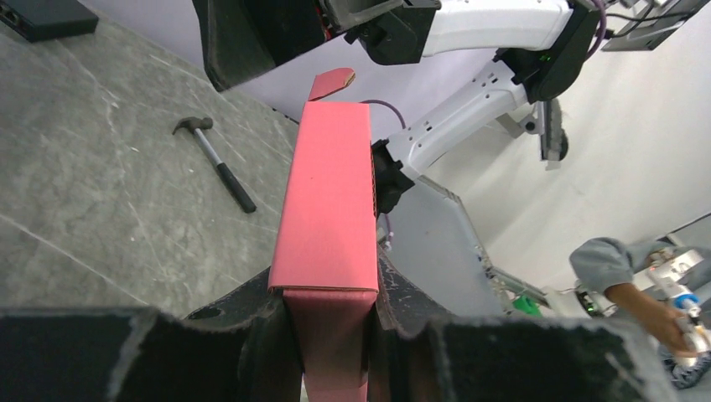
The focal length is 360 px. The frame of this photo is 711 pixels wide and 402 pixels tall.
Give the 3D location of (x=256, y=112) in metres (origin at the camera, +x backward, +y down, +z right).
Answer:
(-0.667, -0.167, -0.180)

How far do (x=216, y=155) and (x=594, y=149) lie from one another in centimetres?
142.3

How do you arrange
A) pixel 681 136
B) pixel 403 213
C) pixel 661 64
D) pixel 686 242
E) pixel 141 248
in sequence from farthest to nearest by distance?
pixel 686 242, pixel 681 136, pixel 661 64, pixel 403 213, pixel 141 248

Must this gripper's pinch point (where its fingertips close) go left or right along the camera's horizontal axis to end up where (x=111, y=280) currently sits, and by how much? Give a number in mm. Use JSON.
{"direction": "left", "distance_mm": 212}

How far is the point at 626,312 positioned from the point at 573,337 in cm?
97.4

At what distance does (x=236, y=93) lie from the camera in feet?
2.172

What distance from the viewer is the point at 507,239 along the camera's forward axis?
1.755 metres

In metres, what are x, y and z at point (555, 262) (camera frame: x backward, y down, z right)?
(-2.049, 0.338, 1.145)

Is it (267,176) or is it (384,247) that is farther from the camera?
(384,247)

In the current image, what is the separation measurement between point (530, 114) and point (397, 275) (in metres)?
0.933

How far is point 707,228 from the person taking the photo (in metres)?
2.087

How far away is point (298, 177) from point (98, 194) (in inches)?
13.95

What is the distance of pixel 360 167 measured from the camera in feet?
0.364

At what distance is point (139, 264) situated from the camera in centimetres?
34.9

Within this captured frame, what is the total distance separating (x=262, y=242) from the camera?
0.474m

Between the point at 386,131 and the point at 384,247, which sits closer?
the point at 384,247

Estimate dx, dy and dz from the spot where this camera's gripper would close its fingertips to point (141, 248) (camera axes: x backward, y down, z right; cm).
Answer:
(-21.0, 2.8, -20.7)

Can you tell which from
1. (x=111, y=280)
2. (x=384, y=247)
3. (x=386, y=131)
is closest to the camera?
(x=111, y=280)

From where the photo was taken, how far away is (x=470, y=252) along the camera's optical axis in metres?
0.928

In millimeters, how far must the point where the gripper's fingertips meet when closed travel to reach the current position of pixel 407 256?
571

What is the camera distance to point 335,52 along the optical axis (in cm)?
71.0

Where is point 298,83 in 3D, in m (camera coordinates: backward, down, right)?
(-0.739, -0.245, -0.115)

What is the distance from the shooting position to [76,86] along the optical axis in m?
0.432

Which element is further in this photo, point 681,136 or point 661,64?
point 681,136

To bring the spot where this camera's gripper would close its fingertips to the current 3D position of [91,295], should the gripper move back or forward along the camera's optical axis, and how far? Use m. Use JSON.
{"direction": "forward", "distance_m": 0.156}

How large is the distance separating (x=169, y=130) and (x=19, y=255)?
0.812ft
